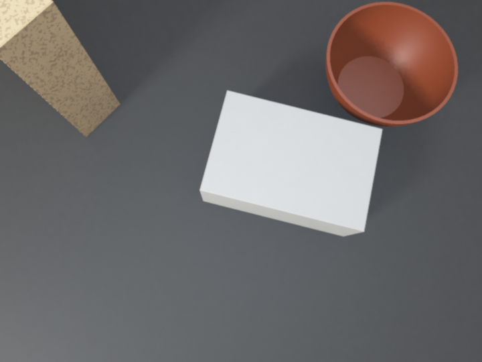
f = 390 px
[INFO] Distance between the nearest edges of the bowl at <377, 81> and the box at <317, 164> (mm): 5 mm
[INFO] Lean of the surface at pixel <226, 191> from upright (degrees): 90°
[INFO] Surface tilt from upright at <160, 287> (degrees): 90°
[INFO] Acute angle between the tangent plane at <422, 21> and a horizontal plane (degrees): 81°
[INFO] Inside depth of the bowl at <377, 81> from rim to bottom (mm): 50 mm
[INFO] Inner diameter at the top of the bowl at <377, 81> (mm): 107 mm
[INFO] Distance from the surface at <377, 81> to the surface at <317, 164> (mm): 130 mm
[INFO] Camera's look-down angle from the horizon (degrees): 78°
